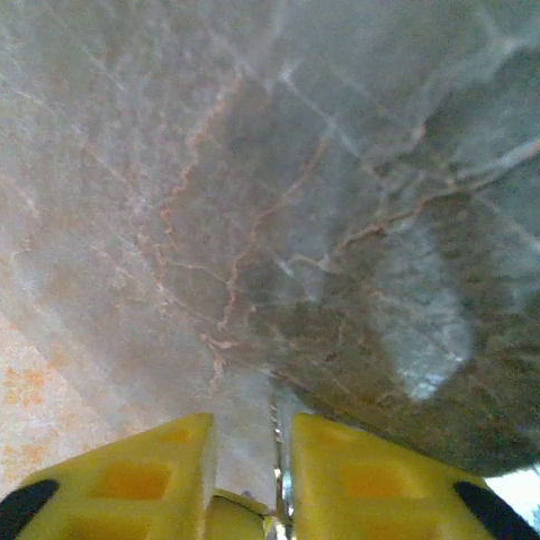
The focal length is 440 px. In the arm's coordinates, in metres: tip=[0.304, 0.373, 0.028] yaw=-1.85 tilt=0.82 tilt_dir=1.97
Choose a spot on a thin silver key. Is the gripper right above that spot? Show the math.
Thin silver key: at (279, 444)
Where the gripper would land: (279, 403)
Error right in the picture ~ 0.003 m
Error up in the picture ~ -0.025 m
Picture right, in the arm's axes = (cos(yaw), sin(yaw)) = (cos(-1.85), sin(-1.85)) = (-0.276, -0.961)
Picture up, in the arm's axes = (-sin(yaw), cos(yaw)) = (0.961, -0.276)
Move = error right * picture right + error up * picture up = 0.003 * (-0.276, -0.961) + (-0.025) * (0.961, -0.276) = (-0.025, 0.004) m
New position = tip + move = (0.304, 0.373) + (-0.025, 0.004) = (0.279, 0.377) m
Distance to move = sqrt((-0.025)**2 + 0.004**2) = 0.025 m
Lined up (within 0.02 m)? 0.025 >= 0.02, so no
